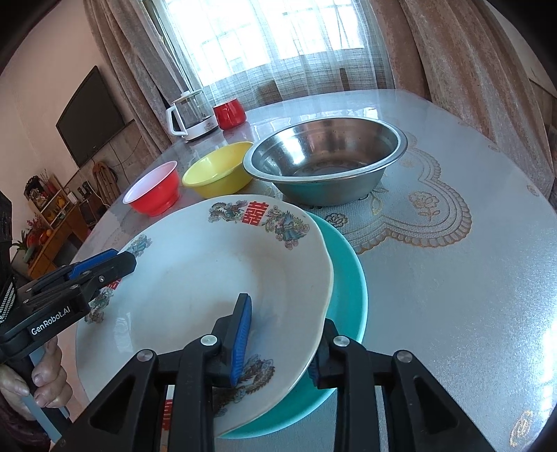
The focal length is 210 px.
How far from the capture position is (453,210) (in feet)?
0.495

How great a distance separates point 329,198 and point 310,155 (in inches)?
3.93

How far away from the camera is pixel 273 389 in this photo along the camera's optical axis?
7.0 cm

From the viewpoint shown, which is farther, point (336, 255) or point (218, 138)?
point (218, 138)

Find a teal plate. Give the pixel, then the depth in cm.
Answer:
[352, 278], 13.3 cm

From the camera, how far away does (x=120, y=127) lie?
43.24 inches

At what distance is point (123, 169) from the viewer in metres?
1.411

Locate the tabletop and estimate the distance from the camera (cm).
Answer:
(453, 278), 11.5 cm

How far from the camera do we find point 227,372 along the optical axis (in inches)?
2.53

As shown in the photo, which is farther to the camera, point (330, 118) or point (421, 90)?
point (421, 90)

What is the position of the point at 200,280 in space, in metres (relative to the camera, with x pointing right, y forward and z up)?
(-0.061, 0.168, -0.031)

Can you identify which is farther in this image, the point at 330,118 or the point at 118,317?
the point at 330,118

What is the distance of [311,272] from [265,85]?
44.45 inches

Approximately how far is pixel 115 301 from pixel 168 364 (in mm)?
122

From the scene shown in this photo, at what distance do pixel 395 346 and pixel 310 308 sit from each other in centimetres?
6.8

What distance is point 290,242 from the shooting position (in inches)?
5.33

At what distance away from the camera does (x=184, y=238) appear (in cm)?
18.6

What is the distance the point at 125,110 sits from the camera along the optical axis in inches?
39.76

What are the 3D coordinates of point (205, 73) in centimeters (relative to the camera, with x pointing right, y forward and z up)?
(-37.1, 84.2, 91.6)
